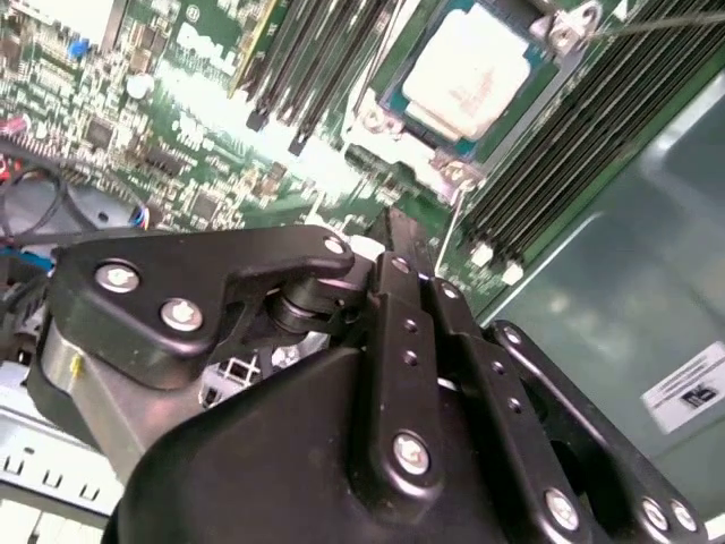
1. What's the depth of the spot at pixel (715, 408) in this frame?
Approximately 0.132 m.
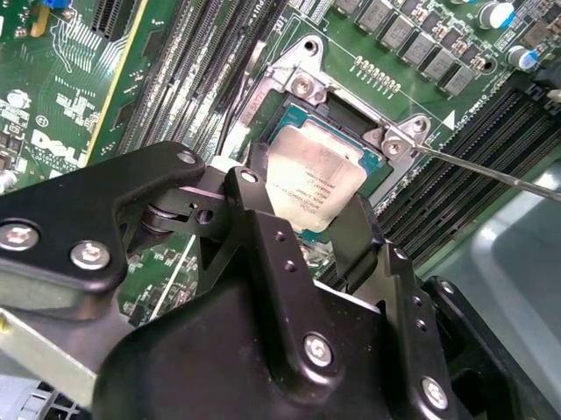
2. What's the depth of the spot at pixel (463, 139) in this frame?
Approximately 0.145 m.
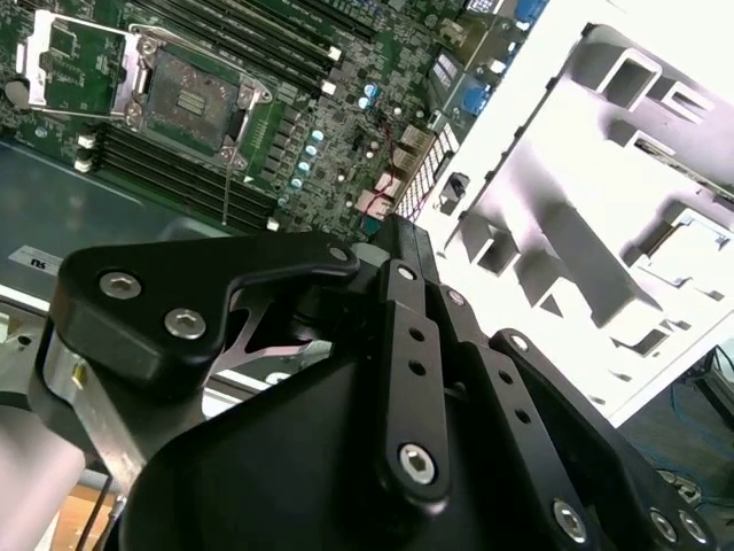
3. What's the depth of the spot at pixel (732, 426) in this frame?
Approximately 1.025 m.
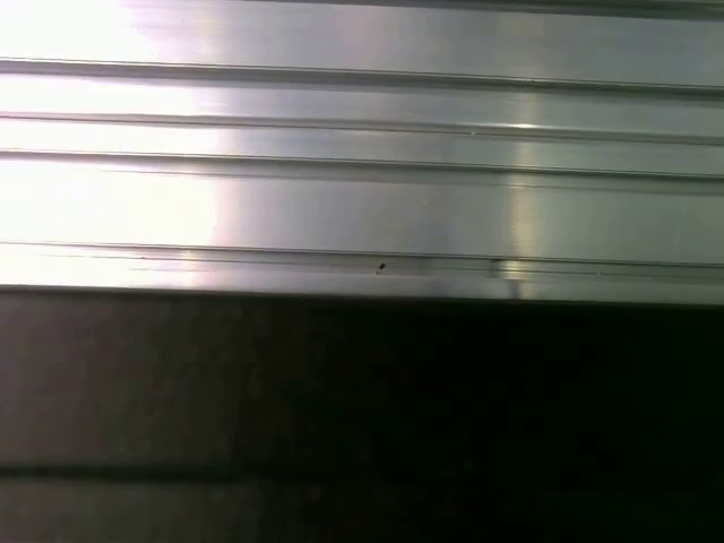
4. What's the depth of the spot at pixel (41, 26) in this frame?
Approximately 0.186 m.
